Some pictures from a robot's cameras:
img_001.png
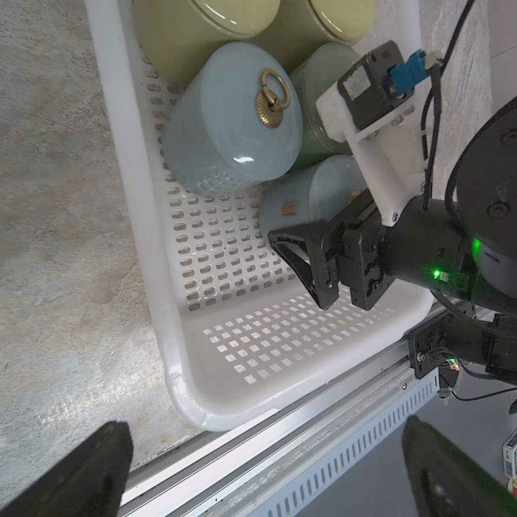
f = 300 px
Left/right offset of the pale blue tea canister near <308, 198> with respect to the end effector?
right 29 mm
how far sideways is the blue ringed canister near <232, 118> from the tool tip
left 23 mm
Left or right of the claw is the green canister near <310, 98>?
right
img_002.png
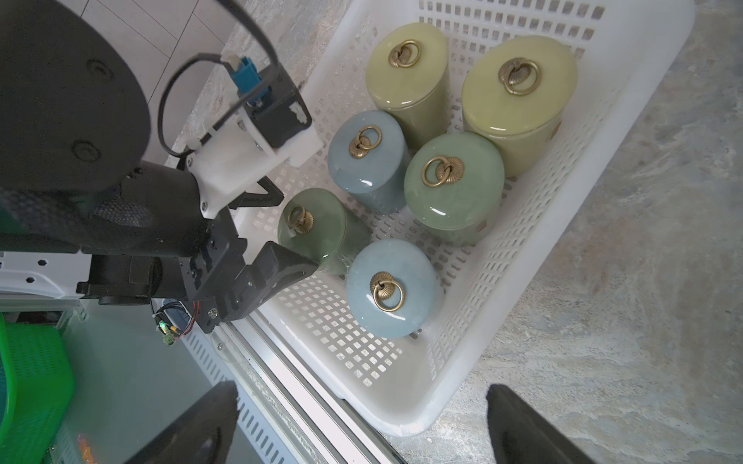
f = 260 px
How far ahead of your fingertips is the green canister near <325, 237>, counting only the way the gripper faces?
171 mm
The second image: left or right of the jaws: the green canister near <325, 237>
left
